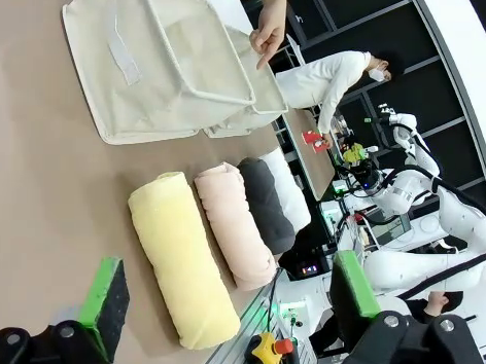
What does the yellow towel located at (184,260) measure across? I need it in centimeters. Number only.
7.4
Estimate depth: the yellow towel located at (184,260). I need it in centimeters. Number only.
42.4
